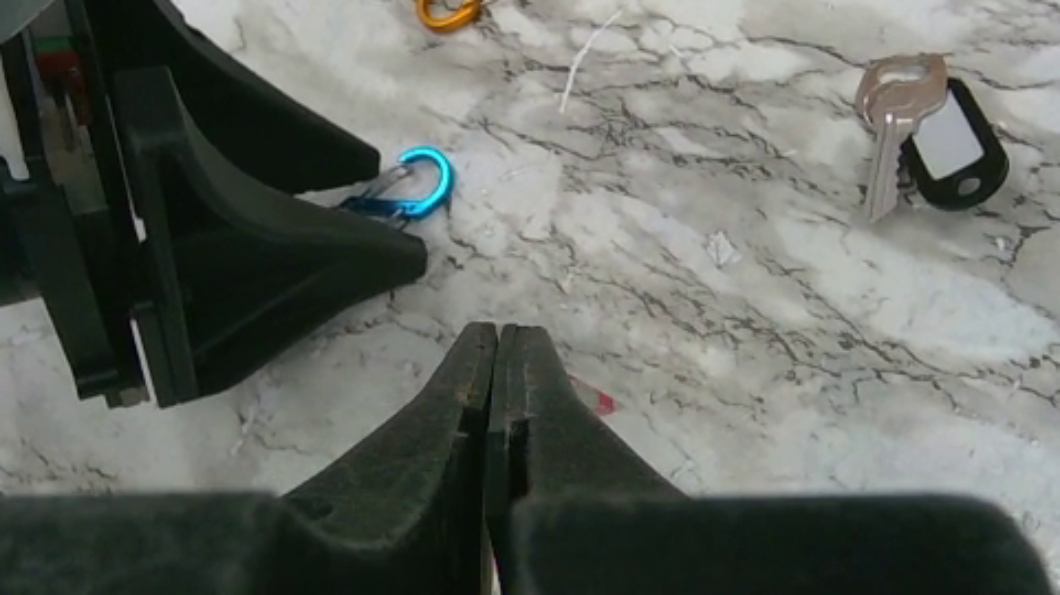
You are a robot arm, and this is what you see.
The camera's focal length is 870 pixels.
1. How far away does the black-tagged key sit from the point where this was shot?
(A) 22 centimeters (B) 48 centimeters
(A)
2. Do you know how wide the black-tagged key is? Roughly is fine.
2 centimeters
